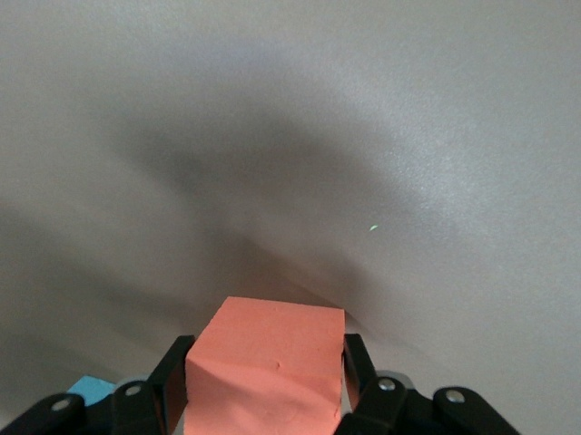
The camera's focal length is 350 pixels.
1. Along the viewing direction, how far away is the orange-red block at (268, 367)?
12.7 centimetres
2. Depth to the spot at (300, 239), please.
17.3 centimetres
3. Looking at this photo, what's the depth of the spot at (353, 144)?
16.1 centimetres
4. how far away is the spot at (517, 394) from the orange-red block at (268, 367)
13.7 centimetres
5. Quick one: the spot at (170, 417) nearer the lens than the spot at (173, 212)? True or false?
true
6. Is the spot at (203, 27) less than 7 centimetres out from the lens? True or false?
false
7. How far from the camera would you say the spot at (517, 394) is?
17.6 centimetres
